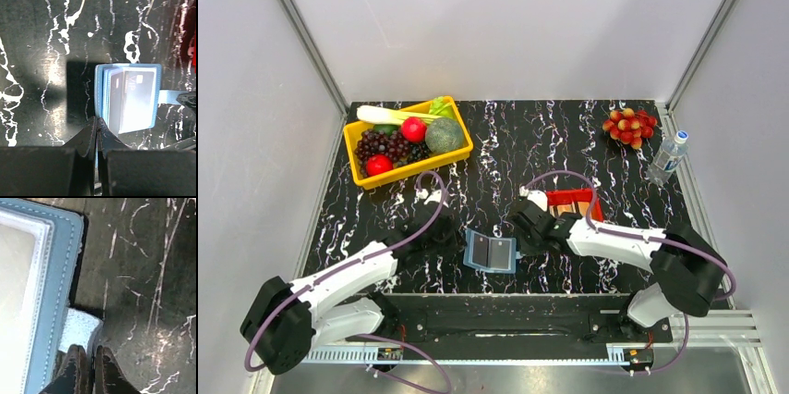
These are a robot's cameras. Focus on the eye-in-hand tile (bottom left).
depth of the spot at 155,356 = 18 cm
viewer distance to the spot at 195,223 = 16 cm
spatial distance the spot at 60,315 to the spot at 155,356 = 5 cm
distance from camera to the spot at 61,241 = 16 cm
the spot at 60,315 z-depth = 17 cm
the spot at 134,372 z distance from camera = 18 cm
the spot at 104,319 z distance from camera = 18 cm
